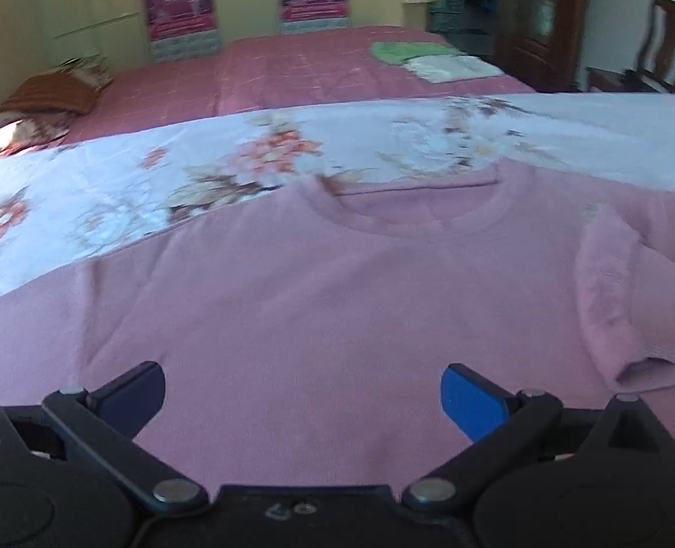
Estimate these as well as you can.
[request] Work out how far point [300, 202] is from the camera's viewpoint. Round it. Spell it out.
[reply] thirty-three centimetres
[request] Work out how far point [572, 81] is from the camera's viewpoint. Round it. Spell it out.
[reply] two hundred fifty-one centimetres
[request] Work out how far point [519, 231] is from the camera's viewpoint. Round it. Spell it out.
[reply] thirty-one centimetres
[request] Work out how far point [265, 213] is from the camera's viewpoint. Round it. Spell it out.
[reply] thirty-three centimetres
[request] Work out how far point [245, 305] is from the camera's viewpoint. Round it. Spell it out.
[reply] twenty-seven centimetres
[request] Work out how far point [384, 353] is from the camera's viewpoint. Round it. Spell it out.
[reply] twenty-four centimetres
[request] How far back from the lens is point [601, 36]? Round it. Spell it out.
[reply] two hundred nineteen centimetres
